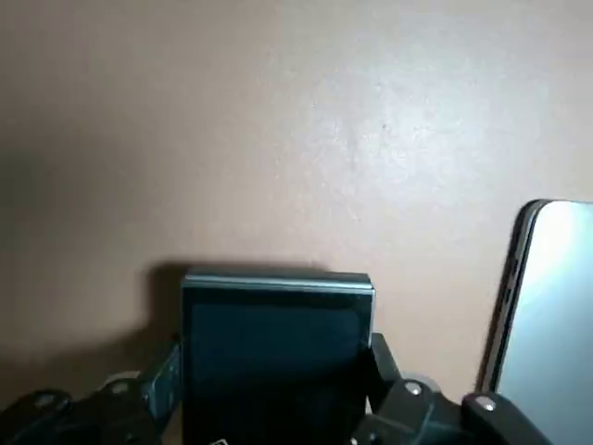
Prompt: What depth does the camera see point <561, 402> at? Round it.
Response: 0.19 m

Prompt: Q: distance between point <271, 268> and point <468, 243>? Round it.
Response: 0.10 m

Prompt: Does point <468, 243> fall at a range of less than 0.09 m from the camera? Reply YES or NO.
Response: NO

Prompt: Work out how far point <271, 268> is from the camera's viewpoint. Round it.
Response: 0.18 m

